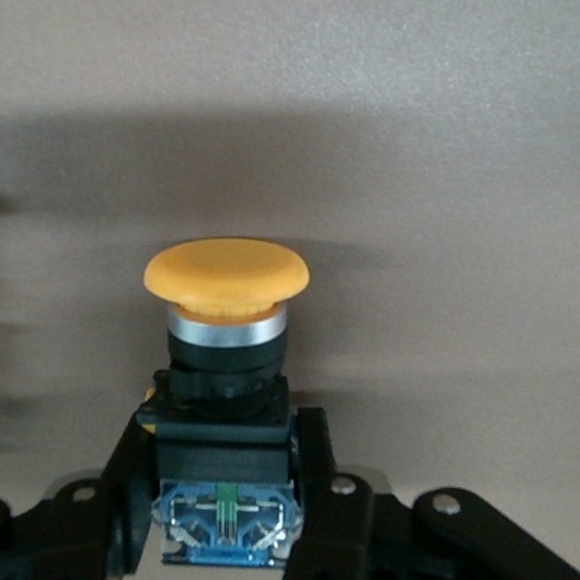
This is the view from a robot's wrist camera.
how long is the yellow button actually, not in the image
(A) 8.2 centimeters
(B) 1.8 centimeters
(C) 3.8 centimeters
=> C
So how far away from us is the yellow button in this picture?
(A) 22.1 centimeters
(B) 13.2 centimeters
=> B
